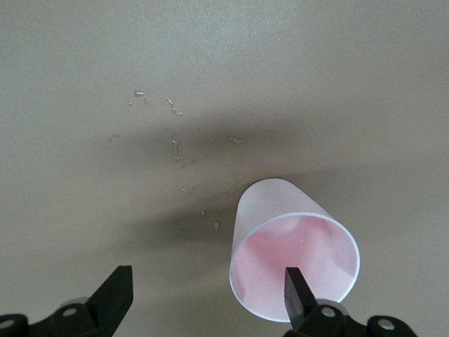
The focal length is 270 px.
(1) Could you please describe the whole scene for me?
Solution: A cup that is whitish outside and pink inside is on a plain, pale greyish-beige surface, with its open end facing the camera. Two black gripper fingers reach in from the bottom edge, the right one overlapping the cup's opening. Small clear droplets or marks and soft shadows are visible on the surface.
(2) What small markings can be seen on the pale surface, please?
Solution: Small, clear droplet-like marks
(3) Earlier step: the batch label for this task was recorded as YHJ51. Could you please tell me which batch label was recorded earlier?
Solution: The batch label recorded earlier was YHJ51.
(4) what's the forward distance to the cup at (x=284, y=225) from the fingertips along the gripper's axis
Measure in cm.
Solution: 7.2 centimetres
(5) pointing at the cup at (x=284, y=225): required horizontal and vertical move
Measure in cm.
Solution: right: 6.0 centimetres / up: 1.0 centimetres
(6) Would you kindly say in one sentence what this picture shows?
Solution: The picture shows a robot gripper's black fingers near a whitish cup with a pink interior on a plain pale surface.
